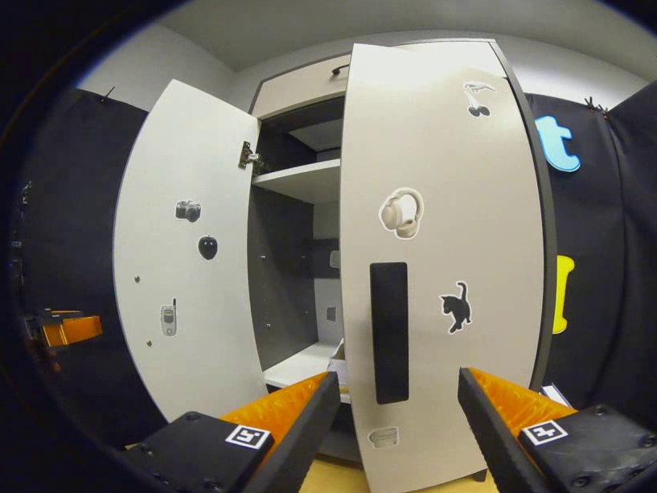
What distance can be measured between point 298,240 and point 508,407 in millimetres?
615

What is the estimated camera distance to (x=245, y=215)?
472 millimetres

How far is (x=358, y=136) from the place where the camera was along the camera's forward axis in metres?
0.25

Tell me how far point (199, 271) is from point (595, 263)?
1.12 meters

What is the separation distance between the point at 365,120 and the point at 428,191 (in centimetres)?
11.4

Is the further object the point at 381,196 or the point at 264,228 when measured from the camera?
the point at 264,228

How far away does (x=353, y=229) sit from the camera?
0.801ft

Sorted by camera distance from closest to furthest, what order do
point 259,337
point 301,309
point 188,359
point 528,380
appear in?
1. point 528,380
2. point 188,359
3. point 259,337
4. point 301,309

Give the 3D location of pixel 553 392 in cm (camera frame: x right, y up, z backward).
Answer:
(48.8, -38.8, -32.9)

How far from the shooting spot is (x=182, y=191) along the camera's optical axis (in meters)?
0.34

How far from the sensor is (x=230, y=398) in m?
0.38

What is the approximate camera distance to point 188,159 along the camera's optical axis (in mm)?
347

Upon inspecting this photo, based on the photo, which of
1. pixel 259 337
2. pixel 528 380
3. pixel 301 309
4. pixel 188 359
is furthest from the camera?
pixel 301 309

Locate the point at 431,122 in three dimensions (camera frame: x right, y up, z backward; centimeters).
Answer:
(11.0, 16.7, -25.3)

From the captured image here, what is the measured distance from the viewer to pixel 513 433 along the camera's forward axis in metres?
0.05

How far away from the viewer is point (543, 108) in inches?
25.38

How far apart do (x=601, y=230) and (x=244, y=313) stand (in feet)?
3.69

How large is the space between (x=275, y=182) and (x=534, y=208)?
0.45 meters

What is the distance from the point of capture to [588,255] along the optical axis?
0.55 m

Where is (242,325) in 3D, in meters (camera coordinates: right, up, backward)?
(-0.168, -0.161, -0.448)

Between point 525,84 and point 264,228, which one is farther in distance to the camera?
point 525,84

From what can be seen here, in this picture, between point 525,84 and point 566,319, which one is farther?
point 525,84

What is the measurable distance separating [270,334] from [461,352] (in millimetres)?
406
